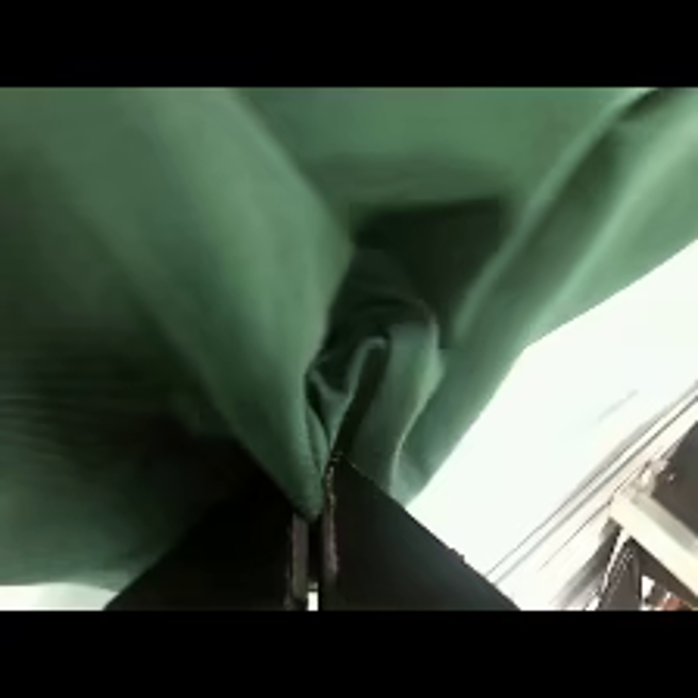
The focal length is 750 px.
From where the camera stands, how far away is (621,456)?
1.635 ft

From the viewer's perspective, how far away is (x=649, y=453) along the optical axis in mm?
539

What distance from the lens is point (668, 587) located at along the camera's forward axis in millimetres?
573

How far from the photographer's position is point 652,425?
1.708 ft

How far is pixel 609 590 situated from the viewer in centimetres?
59.2
